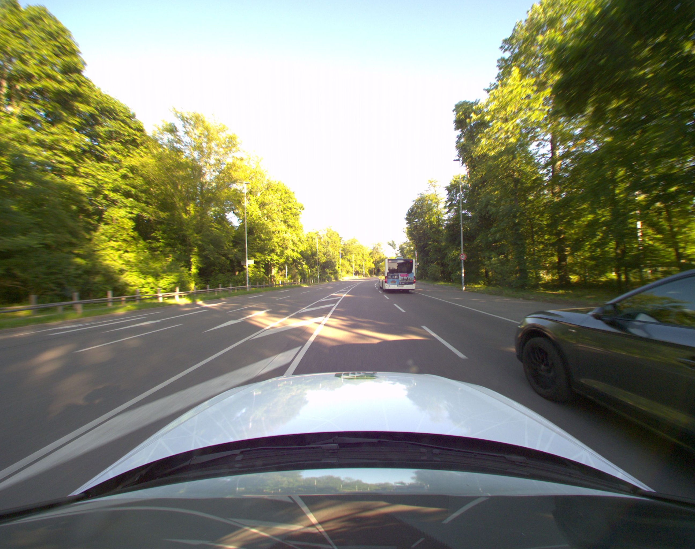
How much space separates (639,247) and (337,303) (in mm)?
16894

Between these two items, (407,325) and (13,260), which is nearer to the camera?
(407,325)

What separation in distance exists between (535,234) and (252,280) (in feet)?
96.7

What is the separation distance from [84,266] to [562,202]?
2844 centimetres

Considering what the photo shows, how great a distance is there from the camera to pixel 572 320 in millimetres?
2948

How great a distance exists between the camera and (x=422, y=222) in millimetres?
44957

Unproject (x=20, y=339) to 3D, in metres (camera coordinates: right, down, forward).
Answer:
(-9.53, 1.88, 7.46)

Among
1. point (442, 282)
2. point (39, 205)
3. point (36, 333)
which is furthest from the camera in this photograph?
point (442, 282)

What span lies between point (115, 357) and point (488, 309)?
41.1ft

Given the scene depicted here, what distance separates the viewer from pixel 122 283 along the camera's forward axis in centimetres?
1731

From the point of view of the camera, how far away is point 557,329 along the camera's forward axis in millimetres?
2958

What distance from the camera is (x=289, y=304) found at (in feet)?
48.9

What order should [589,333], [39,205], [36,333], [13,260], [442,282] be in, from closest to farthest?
[589,333], [36,333], [13,260], [39,205], [442,282]

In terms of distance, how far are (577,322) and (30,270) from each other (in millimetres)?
21706

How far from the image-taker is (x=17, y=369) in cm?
462

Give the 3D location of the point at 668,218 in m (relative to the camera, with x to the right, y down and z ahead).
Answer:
(15.47, -2.66, 12.74)

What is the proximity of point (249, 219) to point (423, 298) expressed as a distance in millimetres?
26439

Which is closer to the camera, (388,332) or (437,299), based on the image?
(388,332)

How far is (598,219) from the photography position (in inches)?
538

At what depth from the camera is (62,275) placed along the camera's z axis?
46.8 ft

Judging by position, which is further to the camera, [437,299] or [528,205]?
[528,205]

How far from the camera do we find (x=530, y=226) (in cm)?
2073

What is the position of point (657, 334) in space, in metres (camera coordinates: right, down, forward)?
(2.26, 0.45, 1.93)
